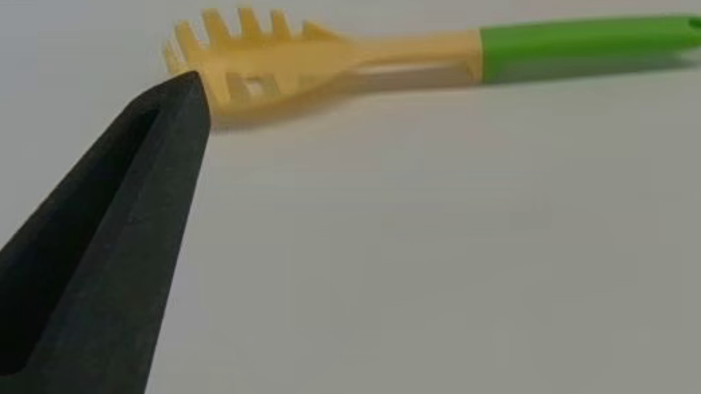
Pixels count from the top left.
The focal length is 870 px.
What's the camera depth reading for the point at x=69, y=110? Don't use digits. Thirty centimetres.
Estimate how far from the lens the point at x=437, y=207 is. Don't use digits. Twenty-four centimetres.
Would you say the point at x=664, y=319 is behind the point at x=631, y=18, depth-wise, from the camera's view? No.
